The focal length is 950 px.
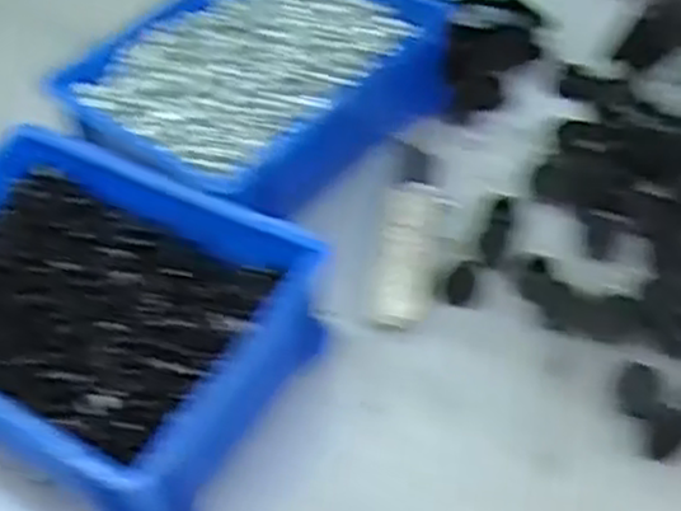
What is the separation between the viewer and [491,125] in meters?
0.569

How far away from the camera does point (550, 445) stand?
42.2cm

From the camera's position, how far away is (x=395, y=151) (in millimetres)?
543

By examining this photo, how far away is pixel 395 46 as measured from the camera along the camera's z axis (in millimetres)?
540

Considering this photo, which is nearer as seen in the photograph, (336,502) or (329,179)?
(336,502)

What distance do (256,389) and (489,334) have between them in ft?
0.406

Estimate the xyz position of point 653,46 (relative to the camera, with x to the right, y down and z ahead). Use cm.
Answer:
(18.8, -12.5, 58.1)

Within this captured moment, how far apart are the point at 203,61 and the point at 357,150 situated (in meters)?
0.100

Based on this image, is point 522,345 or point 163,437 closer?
point 163,437

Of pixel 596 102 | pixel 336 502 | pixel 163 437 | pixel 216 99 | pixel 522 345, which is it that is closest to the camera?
pixel 163 437

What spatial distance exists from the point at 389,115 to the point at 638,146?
138 millimetres

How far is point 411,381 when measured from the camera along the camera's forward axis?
44.4cm

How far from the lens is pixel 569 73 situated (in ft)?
1.908

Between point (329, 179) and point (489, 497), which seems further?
point (329, 179)

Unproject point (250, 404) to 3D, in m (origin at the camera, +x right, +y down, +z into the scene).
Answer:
(-0.039, 0.065, 0.406)

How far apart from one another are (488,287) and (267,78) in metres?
0.166

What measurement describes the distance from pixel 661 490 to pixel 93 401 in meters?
0.245

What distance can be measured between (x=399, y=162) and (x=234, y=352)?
0.631 feet

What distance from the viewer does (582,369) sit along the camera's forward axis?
443 millimetres

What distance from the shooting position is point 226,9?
1.882ft

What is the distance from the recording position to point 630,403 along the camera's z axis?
42.6 centimetres

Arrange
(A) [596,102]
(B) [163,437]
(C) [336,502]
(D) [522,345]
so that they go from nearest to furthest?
(B) [163,437] → (C) [336,502] → (D) [522,345] → (A) [596,102]

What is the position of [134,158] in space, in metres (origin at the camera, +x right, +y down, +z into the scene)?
(-0.103, -0.048, 0.477)
